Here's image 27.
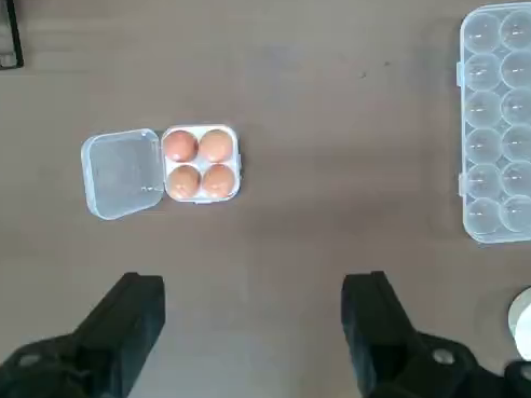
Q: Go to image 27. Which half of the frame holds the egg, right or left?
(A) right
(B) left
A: (B)
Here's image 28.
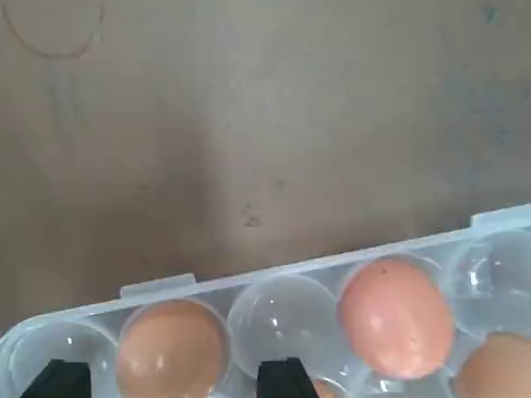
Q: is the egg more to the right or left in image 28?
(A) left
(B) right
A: (B)
